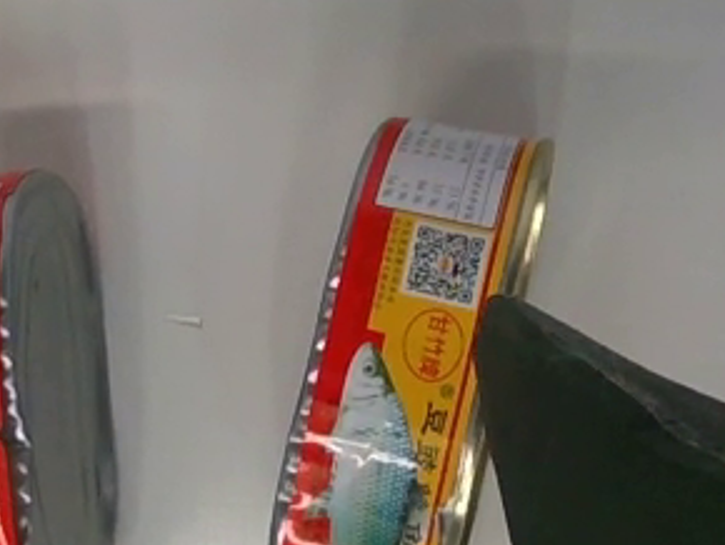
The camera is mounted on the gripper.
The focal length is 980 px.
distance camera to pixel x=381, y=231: 245 mm
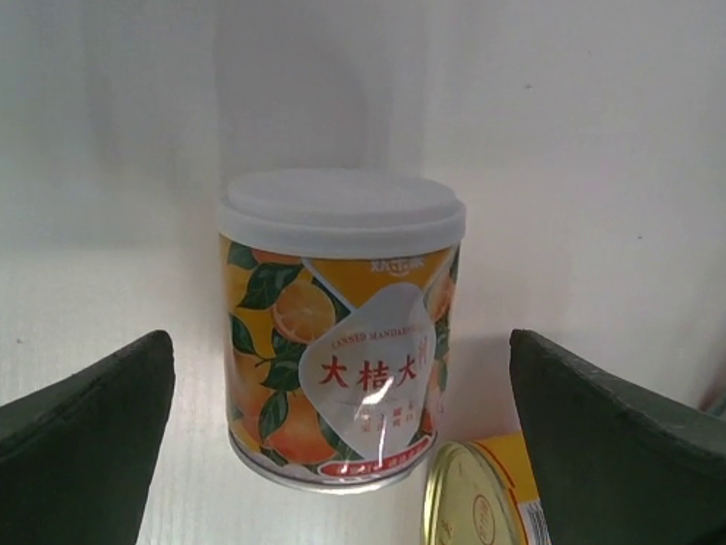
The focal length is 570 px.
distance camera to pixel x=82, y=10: 150 mm
